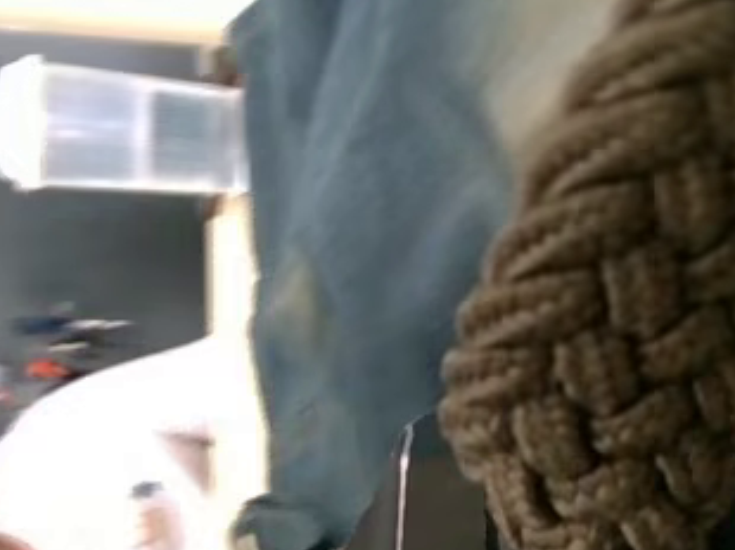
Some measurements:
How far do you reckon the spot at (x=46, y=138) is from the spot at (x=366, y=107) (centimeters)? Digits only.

37.7

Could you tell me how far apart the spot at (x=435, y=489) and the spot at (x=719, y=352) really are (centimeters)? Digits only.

2.4

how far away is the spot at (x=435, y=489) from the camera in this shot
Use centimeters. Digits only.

6.9

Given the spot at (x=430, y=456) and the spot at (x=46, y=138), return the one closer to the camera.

spot at (x=430, y=456)

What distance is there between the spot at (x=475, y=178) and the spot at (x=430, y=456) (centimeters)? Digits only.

14.0

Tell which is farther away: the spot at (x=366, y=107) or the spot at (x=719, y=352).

spot at (x=366, y=107)

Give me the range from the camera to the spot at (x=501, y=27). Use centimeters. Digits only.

19.9

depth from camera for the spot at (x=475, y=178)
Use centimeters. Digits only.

20.5

